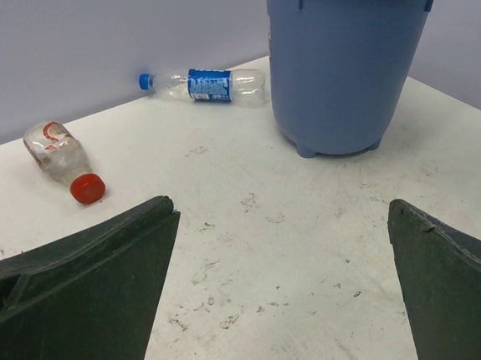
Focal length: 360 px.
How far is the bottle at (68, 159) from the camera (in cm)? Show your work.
Actual size ~ 5.8 cm
Opposite edges: (51, 177), (81, 147)
Size in the image = sqrt((81 - 51)**2 + (177 - 147)**2) = 42 px
Distance = focal length * actual size / size in the image = 360 * 5.8 / 42 = 49.7 cm
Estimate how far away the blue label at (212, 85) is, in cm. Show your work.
Actual size ~ 7.6 cm
Opposite edges: (187, 84), (229, 86)
Size in the image = sqrt((229 - 187)**2 + (86 - 84)**2) = 42 px
Distance = focal length * actual size / size in the image = 360 * 7.6 / 42 = 65.1 cm
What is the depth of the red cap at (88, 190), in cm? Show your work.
Actual size ~ 4.0 cm
Opposite edges: (81, 175), (94, 202)
Size in the image = sqrt((94 - 81)**2 + (202 - 175)**2) = 30 px
Distance = focal length * actual size / size in the image = 360 * 4.0 / 30 = 48.0 cm
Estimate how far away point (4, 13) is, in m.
0.500
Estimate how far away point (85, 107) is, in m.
0.644
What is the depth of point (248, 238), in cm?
46.9
